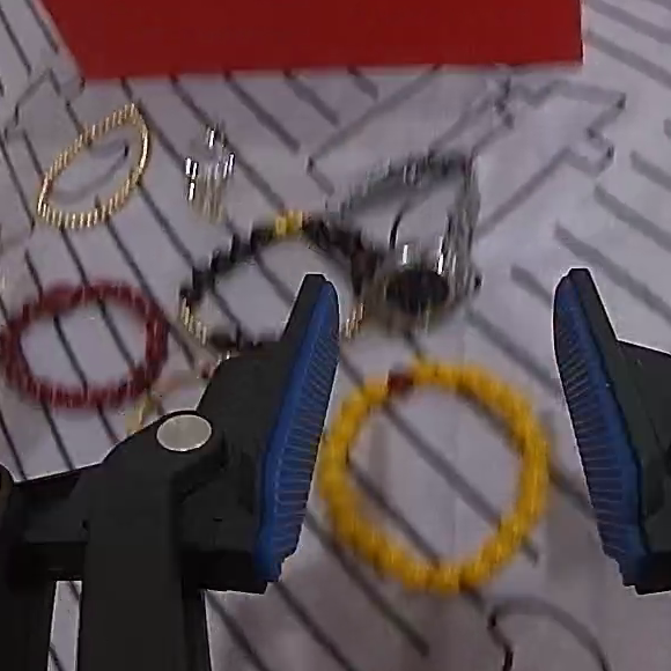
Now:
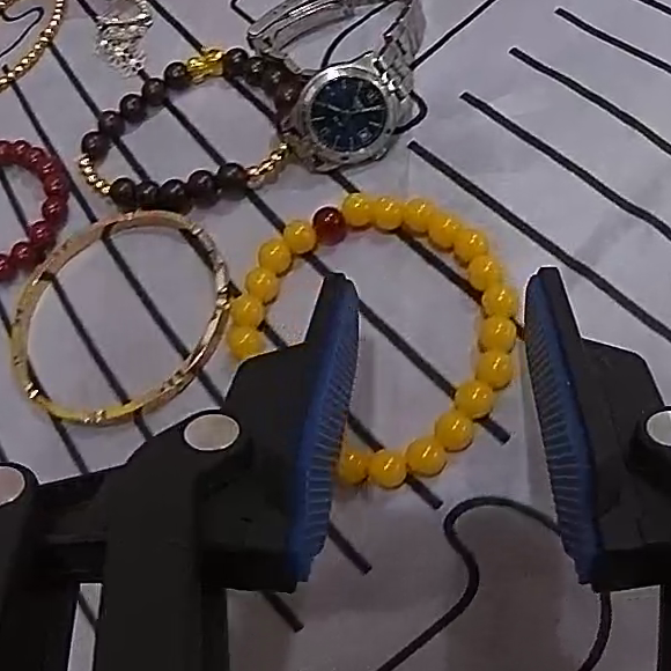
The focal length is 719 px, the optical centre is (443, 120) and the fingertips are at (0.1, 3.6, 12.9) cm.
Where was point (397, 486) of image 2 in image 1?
[452, 591]
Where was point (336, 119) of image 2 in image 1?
[405, 289]
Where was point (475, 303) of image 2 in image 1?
[518, 451]
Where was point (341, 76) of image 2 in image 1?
[410, 251]
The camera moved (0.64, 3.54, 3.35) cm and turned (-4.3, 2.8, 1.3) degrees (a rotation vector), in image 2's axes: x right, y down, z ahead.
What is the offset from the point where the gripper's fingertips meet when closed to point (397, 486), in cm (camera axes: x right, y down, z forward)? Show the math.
Same point in image 1: (452, 591)
Lens distortion: too large to triangulate
Estimated depth ~ 12.4 cm
Right of the camera ~ -0.9 cm
Down from the camera ~ 7.0 cm
From the fingertips = (right, down, depth) - fingertips = (-0.9, 7.0, 12.4) - (0.1, 3.6, 12.9) = (-1.0, 3.4, -0.5) cm
Between the fingers? no
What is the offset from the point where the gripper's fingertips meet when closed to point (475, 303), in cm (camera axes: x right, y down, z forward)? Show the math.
Same point in image 1: (518, 451)
Lens distortion: too large to triangulate
Estimated depth ~ 14.8 cm
Right of the camera = (x - centre x) * depth / focal length = (475 - 443) * 14.8 / 719 = 0.7 cm
Down from the camera = (y - centre y) * depth / focal length = (303 - 120) * 14.8 / 719 = 3.8 cm
From the fingertips = (right, down, depth) - fingertips = (0.7, 3.8, 14.8) - (0.1, 3.6, 12.9) = (0.6, 0.2, 1.9) cm
Between the fingers? no
